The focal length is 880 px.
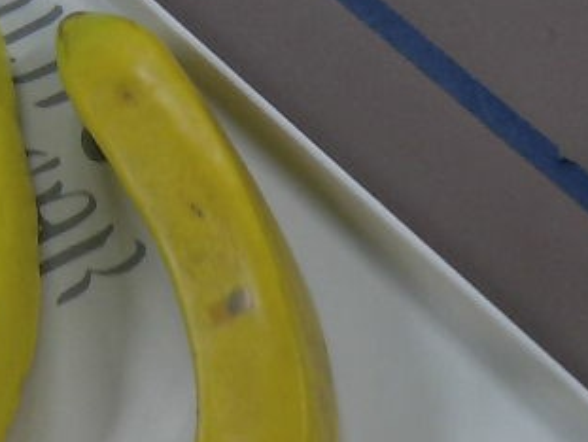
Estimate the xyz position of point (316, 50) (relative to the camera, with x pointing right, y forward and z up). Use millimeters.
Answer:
(8, 286, 54)

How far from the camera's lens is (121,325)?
26.3 centimetres

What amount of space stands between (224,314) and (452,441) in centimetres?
7.3

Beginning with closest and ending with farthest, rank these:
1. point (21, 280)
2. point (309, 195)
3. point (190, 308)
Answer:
point (190, 308) → point (21, 280) → point (309, 195)

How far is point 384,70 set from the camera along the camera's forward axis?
281mm

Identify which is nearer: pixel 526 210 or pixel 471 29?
pixel 526 210

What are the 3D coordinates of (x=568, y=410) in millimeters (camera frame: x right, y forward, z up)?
(75, 232, -52)

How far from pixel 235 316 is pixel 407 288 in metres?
0.057

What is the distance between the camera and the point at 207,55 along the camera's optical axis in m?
0.279

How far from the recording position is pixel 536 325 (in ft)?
0.811

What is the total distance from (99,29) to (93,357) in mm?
93

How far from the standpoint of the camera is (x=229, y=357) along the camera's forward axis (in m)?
0.218

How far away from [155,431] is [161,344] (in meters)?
0.025

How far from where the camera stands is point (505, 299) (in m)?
0.251

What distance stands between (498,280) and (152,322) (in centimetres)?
10.2

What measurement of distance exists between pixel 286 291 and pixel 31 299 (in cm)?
7.5

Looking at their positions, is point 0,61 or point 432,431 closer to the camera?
point 432,431

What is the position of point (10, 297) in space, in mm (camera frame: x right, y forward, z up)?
(-74, 242, -21)

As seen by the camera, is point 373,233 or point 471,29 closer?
point 373,233

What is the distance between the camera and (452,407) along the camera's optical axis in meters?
0.241

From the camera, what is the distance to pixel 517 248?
0.839 ft

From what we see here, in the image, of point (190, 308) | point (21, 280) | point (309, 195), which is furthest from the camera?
point (309, 195)

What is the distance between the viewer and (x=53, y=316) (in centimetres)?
26.6
